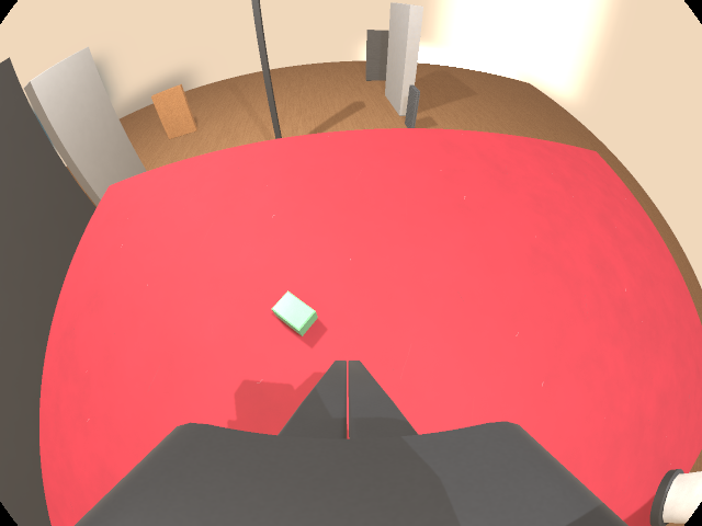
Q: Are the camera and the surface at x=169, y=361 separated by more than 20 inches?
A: No.
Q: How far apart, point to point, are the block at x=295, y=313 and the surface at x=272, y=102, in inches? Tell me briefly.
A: I get 66.8 inches.
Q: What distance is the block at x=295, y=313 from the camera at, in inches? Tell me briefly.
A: The depth is 8.4 inches.
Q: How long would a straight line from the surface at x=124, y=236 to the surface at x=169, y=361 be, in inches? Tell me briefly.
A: Best guess: 8.9 inches.
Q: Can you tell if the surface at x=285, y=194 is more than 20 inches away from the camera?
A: No.
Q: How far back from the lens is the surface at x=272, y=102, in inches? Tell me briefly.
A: It's about 56.6 inches away.
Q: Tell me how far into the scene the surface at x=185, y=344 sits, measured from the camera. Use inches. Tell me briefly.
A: It's 8.3 inches away.
